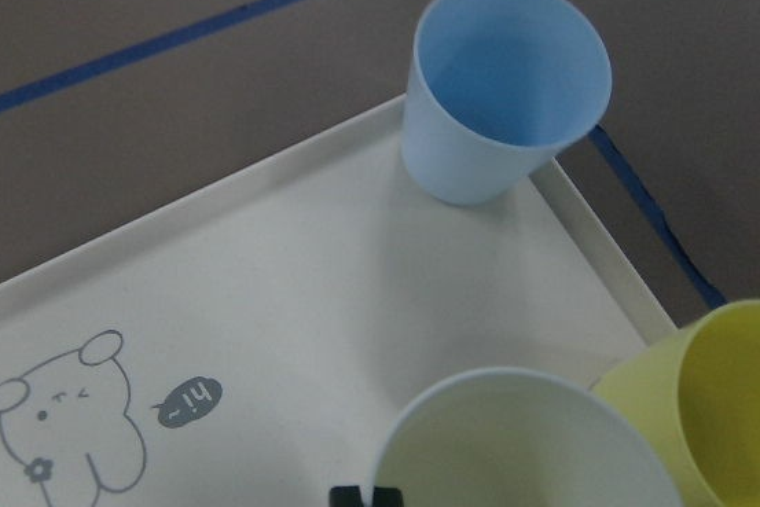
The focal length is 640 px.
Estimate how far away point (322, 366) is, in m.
0.278
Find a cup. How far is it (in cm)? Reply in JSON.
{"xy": [510, 66], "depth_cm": 29.0}
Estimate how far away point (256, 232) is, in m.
0.298
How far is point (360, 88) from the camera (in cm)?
33.4
